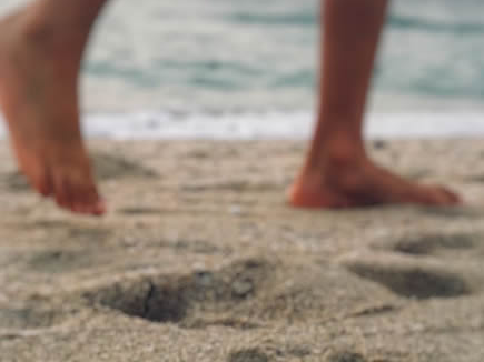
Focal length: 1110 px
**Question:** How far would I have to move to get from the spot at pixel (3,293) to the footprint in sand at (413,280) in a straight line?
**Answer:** 390 millimeters.

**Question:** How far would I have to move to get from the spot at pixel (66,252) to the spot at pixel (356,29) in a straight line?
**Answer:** 442 millimeters.

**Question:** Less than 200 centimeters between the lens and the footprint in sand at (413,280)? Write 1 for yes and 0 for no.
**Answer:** 1

